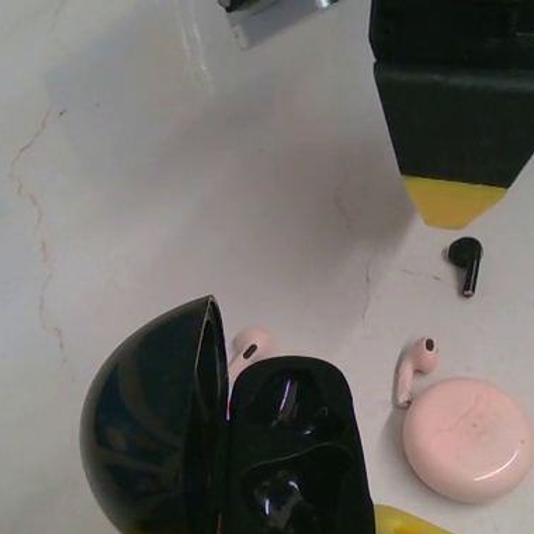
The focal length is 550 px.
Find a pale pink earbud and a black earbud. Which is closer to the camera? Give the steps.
Pale pink earbud: pixel (420, 359), depth: about 23.9 cm
Black earbud: pixel (467, 252), depth: about 27.6 cm
Depths: 23.9 < 27.6
Closer: pale pink earbud
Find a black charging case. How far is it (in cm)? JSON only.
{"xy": [179, 460], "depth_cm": 6.7}
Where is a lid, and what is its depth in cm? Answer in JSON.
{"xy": [155, 422], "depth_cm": 7.0}
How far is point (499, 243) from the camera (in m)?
0.287
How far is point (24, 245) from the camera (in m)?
0.304
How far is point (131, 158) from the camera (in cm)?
34.4
